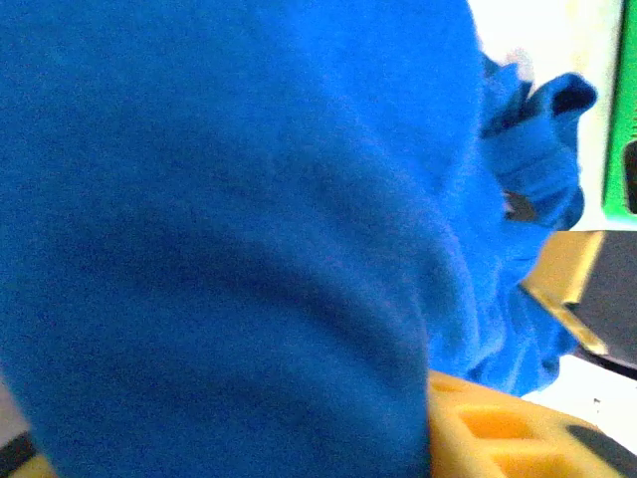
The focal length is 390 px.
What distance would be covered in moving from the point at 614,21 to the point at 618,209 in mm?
163

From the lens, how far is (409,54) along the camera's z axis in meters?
0.076

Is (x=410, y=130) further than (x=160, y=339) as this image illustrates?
Yes

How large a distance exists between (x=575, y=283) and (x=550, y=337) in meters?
0.048

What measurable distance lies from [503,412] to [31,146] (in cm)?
8.6

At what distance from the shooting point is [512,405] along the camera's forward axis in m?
0.071

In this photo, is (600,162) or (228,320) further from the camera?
(600,162)

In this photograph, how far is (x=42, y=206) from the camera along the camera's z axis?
2.05 inches

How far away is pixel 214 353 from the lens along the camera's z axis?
0.181 ft

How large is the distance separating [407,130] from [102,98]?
0.055 m

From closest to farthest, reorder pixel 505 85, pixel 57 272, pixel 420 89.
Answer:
pixel 57 272
pixel 420 89
pixel 505 85

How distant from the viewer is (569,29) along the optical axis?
0.239m

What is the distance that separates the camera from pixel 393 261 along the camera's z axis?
0.071m

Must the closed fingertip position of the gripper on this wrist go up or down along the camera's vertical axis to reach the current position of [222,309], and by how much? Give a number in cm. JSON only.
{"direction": "up", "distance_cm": 2.4}

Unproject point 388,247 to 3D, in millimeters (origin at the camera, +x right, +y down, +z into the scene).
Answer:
(14, 1, 71)

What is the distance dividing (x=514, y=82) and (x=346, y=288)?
0.561ft

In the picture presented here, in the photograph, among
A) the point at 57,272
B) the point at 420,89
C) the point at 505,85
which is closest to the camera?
the point at 57,272

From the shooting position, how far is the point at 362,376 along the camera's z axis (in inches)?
2.39

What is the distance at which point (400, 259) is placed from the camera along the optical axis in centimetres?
7.2

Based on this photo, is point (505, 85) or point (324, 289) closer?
point (324, 289)

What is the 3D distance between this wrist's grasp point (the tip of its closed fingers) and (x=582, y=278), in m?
0.129

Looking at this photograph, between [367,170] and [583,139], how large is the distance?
316 mm

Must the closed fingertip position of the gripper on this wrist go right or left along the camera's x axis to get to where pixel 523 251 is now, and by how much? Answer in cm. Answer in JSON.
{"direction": "right", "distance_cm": 9.1}

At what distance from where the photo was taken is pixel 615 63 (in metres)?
0.333

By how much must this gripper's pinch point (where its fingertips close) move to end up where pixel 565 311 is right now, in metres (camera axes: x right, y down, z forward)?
(0.105, -0.006, 0.067)

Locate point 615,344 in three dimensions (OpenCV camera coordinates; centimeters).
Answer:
(12.2, 4.1, 15.6)

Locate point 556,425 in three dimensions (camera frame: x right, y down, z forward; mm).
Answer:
(40, 30, 64)
